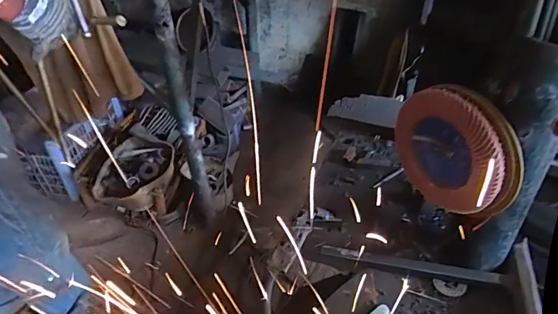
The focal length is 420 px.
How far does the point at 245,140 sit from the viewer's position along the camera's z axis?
1.879m

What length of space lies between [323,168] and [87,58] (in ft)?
2.460

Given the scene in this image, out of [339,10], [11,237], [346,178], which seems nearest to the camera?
[346,178]

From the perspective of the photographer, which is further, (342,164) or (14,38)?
(14,38)

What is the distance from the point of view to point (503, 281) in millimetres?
354

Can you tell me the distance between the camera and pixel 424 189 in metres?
0.356

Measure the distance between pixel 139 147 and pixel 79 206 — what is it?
294mm

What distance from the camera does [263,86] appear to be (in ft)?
6.346

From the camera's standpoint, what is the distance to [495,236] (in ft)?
1.106

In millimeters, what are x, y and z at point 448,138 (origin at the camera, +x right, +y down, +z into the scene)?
(126, -14, 316)

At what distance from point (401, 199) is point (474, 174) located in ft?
0.532

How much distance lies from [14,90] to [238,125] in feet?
2.888

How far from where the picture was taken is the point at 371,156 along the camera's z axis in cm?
54.3

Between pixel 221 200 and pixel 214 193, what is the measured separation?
0.032 metres

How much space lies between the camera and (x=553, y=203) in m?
0.376

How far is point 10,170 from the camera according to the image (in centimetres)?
77.3

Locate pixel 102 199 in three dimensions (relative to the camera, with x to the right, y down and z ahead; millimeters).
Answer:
(-603, 146, 1448)

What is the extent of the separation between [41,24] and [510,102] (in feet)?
2.425

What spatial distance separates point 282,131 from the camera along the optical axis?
163.8 cm

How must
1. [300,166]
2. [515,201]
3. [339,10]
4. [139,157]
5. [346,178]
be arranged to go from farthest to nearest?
[339,10]
[300,166]
[139,157]
[346,178]
[515,201]

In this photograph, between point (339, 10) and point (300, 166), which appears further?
point (339, 10)

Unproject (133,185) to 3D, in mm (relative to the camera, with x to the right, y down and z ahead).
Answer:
(-474, 92, 1387)

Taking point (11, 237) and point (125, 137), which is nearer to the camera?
point (11, 237)
